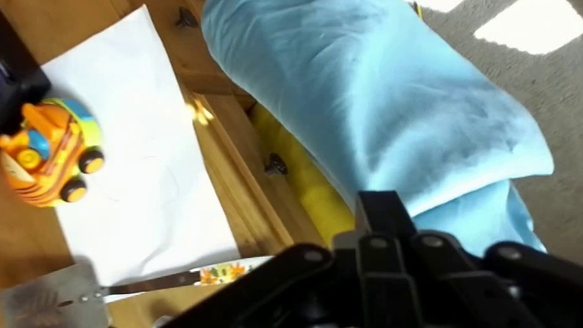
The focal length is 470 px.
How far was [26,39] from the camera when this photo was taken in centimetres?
54.0

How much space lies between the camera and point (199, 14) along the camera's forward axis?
2.239 ft

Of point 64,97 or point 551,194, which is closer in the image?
point 64,97

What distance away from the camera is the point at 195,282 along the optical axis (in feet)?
1.62

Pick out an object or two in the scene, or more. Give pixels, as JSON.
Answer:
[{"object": "towel", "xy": [358, 77]}]

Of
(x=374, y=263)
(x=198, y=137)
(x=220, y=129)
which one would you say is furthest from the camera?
(x=220, y=129)

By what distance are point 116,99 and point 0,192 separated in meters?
0.22

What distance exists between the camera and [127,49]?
49.0 centimetres

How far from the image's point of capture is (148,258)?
52.1 centimetres

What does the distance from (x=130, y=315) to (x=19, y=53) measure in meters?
0.32

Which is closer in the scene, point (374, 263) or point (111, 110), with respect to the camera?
point (374, 263)

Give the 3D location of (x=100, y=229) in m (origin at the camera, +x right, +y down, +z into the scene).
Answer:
(-0.218, 0.075, 0.541)

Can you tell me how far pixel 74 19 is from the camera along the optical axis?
51.2cm

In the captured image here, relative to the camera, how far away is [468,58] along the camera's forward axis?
1.07 metres

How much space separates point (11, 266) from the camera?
1.971 ft

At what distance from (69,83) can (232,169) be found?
0.21m

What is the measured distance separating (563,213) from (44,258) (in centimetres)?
102.0

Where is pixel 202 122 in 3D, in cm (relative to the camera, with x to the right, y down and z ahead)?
(-9.2, -4.3, 48.9)
